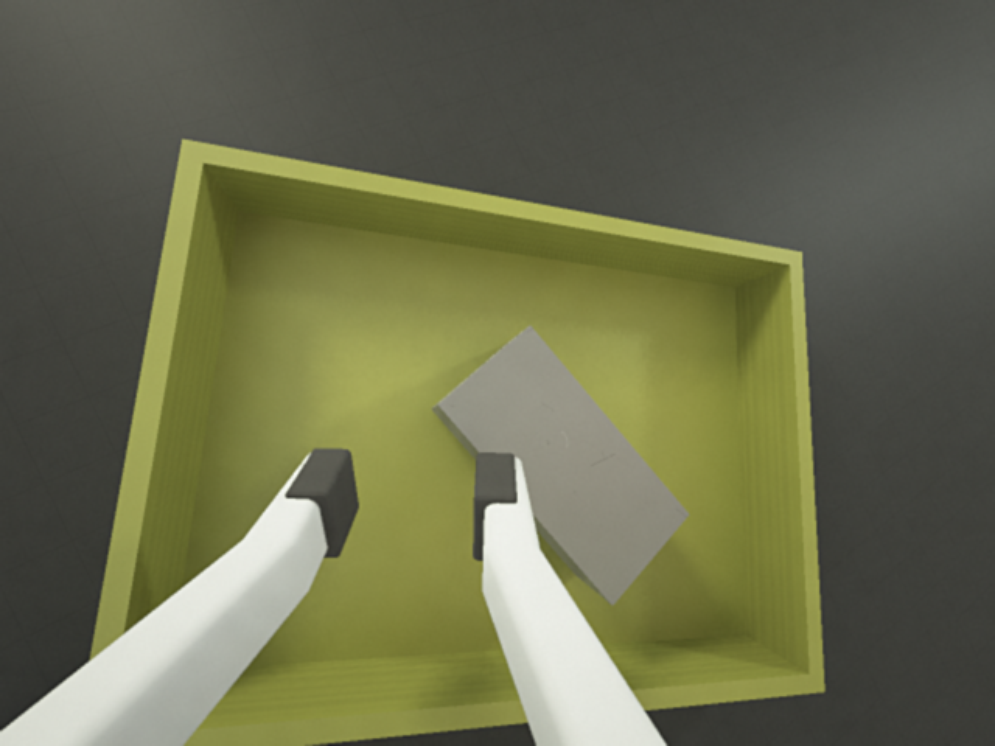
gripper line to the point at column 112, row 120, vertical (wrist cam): Up: 8 cm
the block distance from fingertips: 5 cm
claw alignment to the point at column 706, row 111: Right: 11 cm, then up: 9 cm
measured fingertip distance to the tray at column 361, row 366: 6 cm
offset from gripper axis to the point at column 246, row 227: Left: 6 cm, then up: 5 cm
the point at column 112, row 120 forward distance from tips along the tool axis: 8 cm
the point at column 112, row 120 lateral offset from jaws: Left: 10 cm
